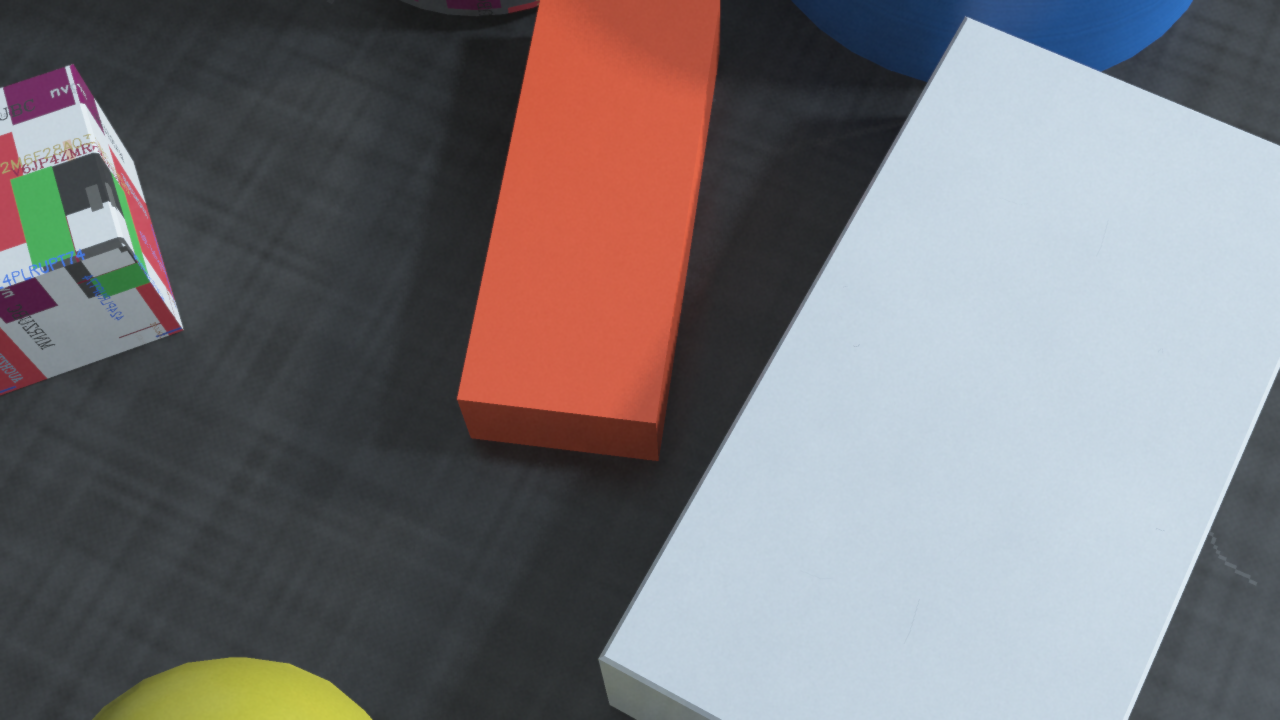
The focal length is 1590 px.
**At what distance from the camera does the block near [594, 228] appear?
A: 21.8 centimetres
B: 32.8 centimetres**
B: 32.8 centimetres

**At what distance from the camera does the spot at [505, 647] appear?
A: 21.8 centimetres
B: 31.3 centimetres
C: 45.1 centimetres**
B: 31.3 centimetres

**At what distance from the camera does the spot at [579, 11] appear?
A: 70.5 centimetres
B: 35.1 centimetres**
B: 35.1 centimetres

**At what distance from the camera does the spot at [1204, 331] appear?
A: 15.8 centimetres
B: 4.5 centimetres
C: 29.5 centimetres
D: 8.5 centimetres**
C: 29.5 centimetres

